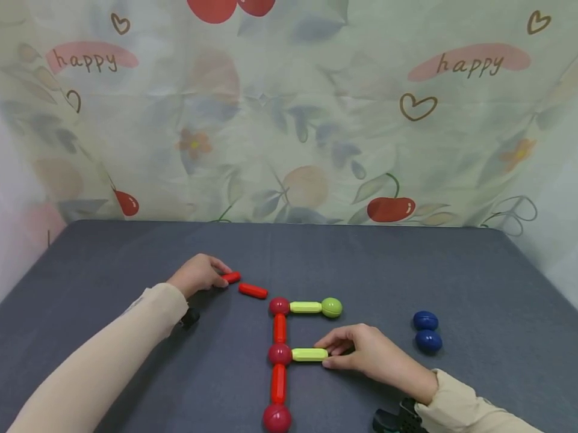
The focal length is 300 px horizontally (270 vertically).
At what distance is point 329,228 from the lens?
2.330 ft

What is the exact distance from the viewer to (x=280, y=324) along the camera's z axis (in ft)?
1.53

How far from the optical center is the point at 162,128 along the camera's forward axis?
552mm

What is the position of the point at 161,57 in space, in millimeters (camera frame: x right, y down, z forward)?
(-211, -294, 476)

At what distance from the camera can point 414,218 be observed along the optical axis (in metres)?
0.72

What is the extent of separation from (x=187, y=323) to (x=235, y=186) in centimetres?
34.4

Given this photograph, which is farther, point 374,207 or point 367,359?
point 374,207

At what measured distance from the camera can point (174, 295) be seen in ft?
1.26

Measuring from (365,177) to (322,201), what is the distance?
0.11 metres

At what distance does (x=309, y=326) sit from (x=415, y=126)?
42.4 centimetres

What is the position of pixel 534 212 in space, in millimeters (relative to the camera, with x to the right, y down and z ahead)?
(528, -11, 720)

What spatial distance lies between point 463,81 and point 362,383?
1.714 feet

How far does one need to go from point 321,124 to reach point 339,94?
6.5cm

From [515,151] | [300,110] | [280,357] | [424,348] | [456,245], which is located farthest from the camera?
[456,245]

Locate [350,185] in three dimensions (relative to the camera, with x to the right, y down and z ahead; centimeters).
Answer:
(12.7, -7.2, 65.0)

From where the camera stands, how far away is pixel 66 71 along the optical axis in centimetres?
46.7

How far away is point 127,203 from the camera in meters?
0.65

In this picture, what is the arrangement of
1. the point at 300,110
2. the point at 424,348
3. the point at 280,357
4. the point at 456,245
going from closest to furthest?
the point at 280,357, the point at 424,348, the point at 300,110, the point at 456,245

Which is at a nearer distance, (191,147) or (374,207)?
(191,147)

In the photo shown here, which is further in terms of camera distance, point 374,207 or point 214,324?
point 374,207

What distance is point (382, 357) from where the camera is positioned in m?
0.38

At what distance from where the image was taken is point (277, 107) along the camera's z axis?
0.54m

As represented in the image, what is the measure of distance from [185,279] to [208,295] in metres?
0.12
